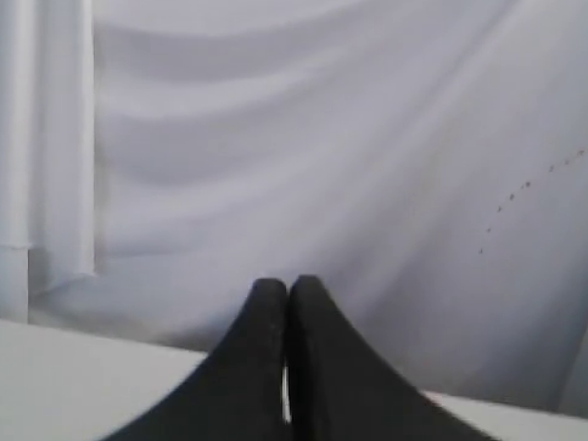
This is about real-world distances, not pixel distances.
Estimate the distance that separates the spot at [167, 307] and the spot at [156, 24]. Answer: 0.39 metres
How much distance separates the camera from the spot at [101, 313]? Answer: 0.87 metres
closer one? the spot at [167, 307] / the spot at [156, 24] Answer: the spot at [156, 24]
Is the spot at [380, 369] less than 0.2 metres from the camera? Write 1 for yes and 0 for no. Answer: 1
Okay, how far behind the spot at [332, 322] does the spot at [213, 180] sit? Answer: 0.72 metres
